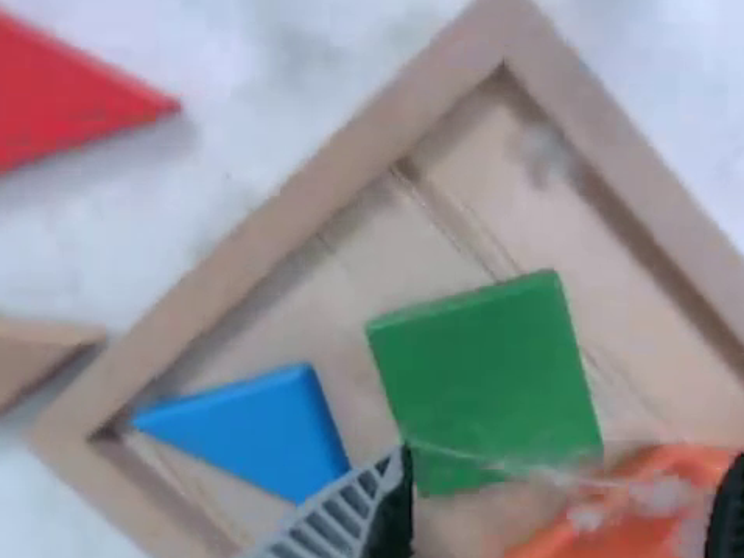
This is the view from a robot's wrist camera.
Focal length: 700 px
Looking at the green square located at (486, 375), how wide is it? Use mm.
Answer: Approximately 37 mm.
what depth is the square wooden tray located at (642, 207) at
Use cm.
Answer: I'd estimate 12.7 cm.
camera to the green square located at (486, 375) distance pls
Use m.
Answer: Around 0.133 m.
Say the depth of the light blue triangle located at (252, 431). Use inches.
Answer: I'd estimate 5.4 in.
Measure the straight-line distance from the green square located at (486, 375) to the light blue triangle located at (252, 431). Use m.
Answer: Straight line: 0.047 m.
